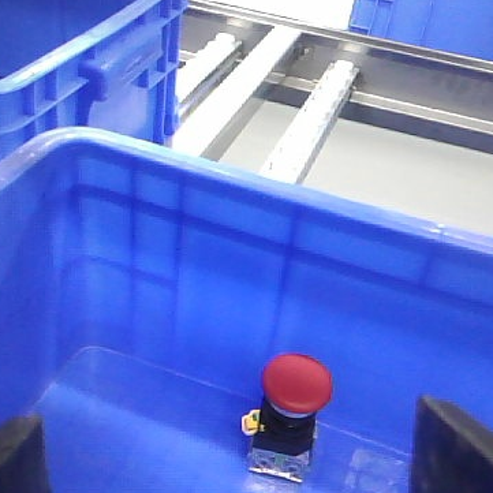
remaining fingertip advance to the red button? Give it in mm. Format: JSON
=> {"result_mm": 206}
Determine the left-right offset of the red button from the fingertips. Give it in mm. Format: JSON Use signs: + is right.
=> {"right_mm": 40}
